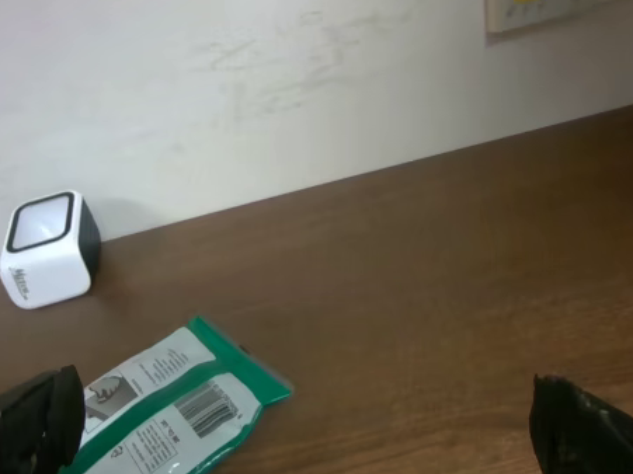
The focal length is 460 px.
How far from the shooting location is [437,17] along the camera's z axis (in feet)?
1.84

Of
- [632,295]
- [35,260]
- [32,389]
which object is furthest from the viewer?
[35,260]

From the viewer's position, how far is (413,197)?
0.55 metres

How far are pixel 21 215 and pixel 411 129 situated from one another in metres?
0.51

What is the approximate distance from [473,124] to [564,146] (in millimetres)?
116

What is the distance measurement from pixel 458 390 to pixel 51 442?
0.27 metres

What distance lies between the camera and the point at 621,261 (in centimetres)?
38.0

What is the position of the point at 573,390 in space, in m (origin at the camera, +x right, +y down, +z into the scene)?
(0.047, 0.028, 0.085)

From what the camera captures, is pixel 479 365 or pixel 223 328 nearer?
pixel 479 365

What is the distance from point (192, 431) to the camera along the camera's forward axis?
0.29m

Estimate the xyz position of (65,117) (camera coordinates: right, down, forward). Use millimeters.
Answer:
(-310, -148, 544)

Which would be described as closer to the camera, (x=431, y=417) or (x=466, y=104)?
(x=431, y=417)

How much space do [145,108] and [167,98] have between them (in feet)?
0.10

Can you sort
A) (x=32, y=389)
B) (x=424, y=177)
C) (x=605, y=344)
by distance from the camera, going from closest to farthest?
(x=32, y=389) → (x=605, y=344) → (x=424, y=177)

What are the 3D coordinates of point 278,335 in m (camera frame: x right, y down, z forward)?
(-0.032, 0.083, 0.383)

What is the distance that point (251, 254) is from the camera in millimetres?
511

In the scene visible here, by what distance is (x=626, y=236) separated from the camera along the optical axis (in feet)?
1.33

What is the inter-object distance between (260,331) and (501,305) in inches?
7.80

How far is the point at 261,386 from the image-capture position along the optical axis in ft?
1.04

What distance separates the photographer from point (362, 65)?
0.57 metres

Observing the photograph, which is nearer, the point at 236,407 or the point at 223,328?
the point at 236,407

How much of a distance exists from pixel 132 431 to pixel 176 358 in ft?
0.22

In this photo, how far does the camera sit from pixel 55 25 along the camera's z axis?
1.632 ft
